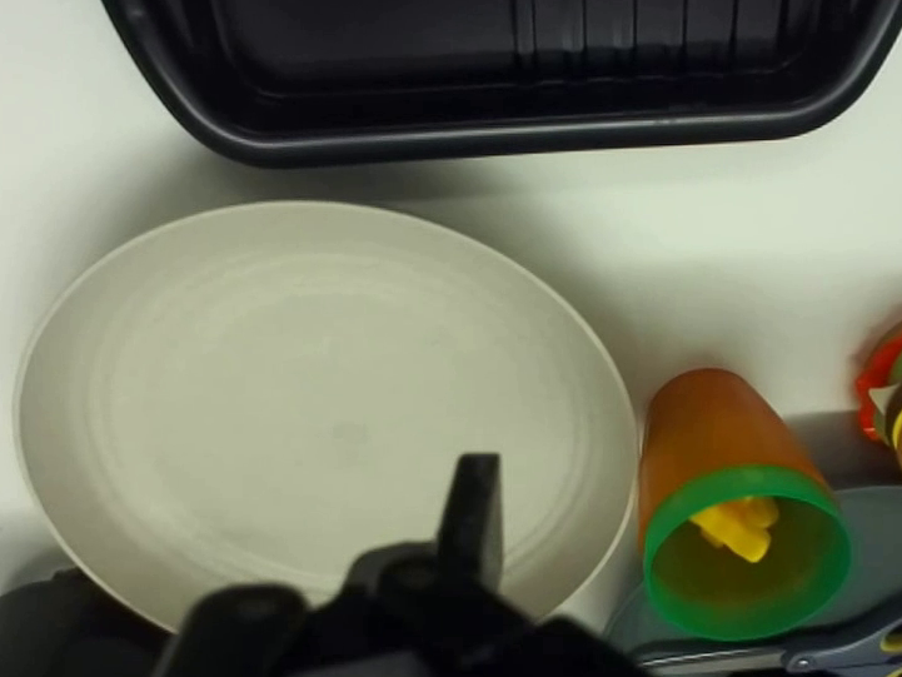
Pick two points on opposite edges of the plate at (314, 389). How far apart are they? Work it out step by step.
Physical size ≈ 24.5 cm
Edges: (15, 423), (631, 400)
Apparent size = √((631 - 15)² + (423 - 400)²) = 616 px
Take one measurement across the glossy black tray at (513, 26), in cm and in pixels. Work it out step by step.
Physical size ≈ 24.3 cm
Edges: (123, 40), (895, 40)
Apparent size = 895 - 123 = 772 px
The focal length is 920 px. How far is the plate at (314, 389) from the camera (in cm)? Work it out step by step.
Depth = focal length × physical size / apparent size = 920 × 24.5 / 616 = 36.6 cm
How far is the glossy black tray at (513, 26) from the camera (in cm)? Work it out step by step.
Depth = focal length × physical size / apparent size = 920 × 24.3 / 772 = 29.0 cm
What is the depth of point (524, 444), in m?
0.41
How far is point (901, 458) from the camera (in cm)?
37.4
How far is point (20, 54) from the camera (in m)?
0.31
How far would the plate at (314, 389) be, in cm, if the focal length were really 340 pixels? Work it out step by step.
Depth = focal length × physical size / apparent size = 340 × 24.5 / 616 = 13.5 cm
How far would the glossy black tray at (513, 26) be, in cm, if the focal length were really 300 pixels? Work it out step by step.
Depth = focal length × physical size / apparent size = 300 × 24.3 / 772 = 9.4 cm
